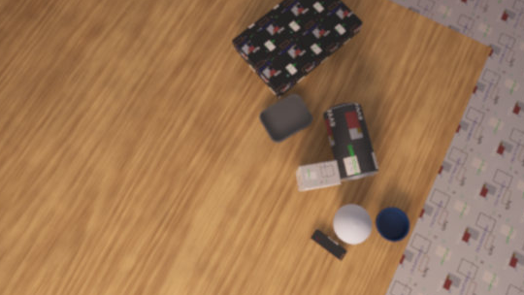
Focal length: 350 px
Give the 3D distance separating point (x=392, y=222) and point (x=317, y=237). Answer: 12.8 centimeters
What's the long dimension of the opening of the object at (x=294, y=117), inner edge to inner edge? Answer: 7.8 centimeters
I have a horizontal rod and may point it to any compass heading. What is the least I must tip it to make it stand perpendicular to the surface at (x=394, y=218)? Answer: 89°
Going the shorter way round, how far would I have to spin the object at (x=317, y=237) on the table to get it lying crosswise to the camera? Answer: 36°
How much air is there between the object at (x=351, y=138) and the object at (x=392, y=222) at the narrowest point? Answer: 5.7 centimeters
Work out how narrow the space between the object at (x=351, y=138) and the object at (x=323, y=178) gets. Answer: 1.4 centimeters
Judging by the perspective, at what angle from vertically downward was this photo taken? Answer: 8°
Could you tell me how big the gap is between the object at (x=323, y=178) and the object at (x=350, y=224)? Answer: 3.7 centimeters
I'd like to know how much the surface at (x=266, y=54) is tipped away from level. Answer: 0°
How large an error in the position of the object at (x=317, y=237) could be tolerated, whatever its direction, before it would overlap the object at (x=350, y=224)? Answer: 1.5 centimeters
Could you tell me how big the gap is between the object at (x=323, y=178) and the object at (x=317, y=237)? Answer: 6.4 centimeters
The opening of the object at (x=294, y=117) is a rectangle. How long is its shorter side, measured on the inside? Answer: 5.9 centimeters
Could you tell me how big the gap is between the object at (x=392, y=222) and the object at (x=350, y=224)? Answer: 1.3 centimeters
